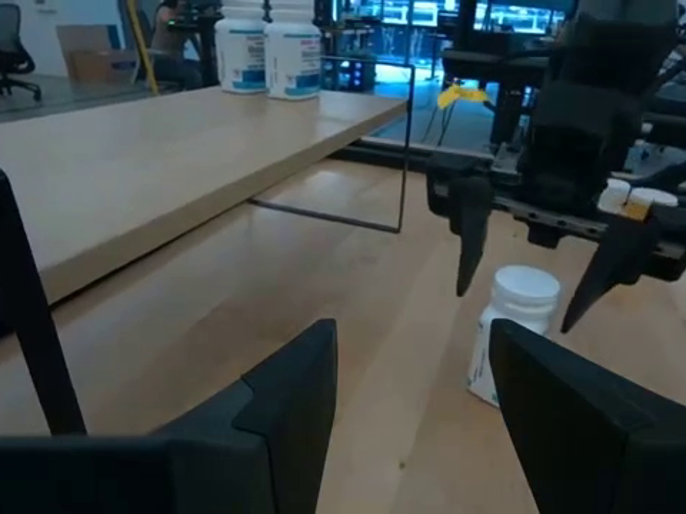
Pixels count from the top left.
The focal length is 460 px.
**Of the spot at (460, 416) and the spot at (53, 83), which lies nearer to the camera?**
the spot at (460, 416)

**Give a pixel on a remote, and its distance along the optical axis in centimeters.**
I can't find the remote in this picture.

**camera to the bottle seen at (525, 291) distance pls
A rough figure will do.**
around 26 centimetres

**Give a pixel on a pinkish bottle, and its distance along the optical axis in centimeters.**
There isn't a pinkish bottle in this view.

